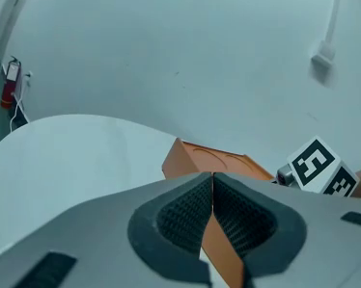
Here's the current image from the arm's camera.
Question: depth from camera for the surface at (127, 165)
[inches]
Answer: 11.5 in

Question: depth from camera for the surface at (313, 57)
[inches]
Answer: 14.2 in

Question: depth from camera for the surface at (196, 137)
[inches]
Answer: 23.2 in

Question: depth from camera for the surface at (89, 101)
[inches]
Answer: 28.0 in

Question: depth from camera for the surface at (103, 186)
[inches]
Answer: 8.7 in

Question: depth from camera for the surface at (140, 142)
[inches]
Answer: 15.3 in

